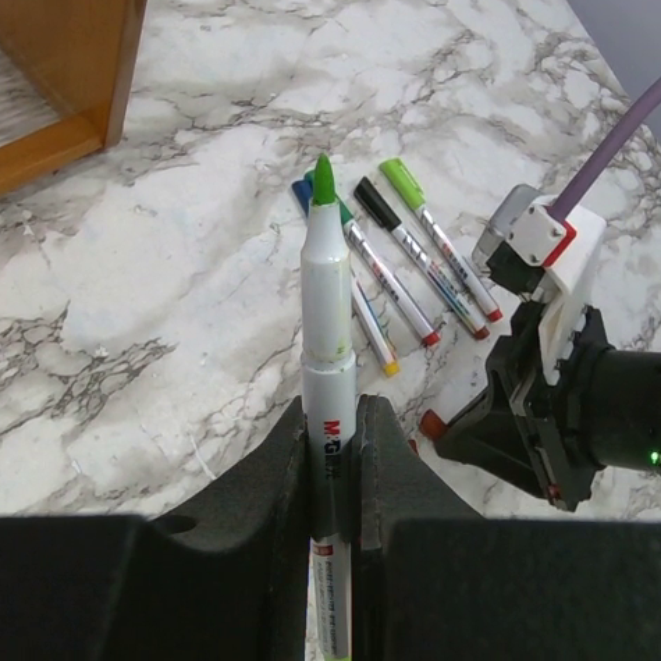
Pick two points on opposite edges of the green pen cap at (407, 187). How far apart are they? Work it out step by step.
True size ~ 4.1 cm
Edge pixels: (387, 160), (421, 206)
Size in pixels = sqrt((421 - 387)**2 + (206 - 160)**2) = 57 px
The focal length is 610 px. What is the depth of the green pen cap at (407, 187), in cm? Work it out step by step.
Distance from the camera = focal length * true size / size in pixels = 610 * 4.1 / 57 = 43.9 cm
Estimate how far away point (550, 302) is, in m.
0.257
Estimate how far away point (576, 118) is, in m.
0.578
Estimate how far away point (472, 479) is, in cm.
39.4
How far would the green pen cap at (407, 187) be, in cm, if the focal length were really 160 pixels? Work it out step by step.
Distance from the camera = focal length * true size / size in pixels = 160 * 4.1 / 57 = 11.5 cm
